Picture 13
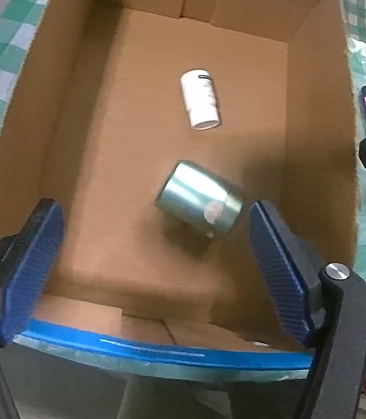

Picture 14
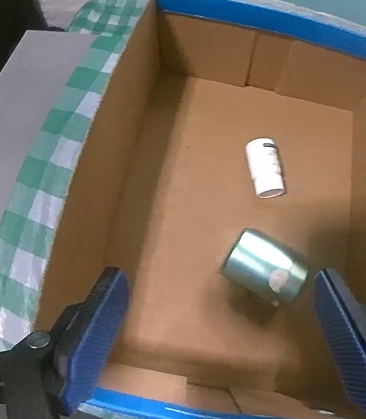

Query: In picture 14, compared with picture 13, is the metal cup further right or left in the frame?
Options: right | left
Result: right
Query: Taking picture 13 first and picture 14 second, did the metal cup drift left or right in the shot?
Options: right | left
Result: right
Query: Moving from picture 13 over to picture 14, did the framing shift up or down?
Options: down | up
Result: up
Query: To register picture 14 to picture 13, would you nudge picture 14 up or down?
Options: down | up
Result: up
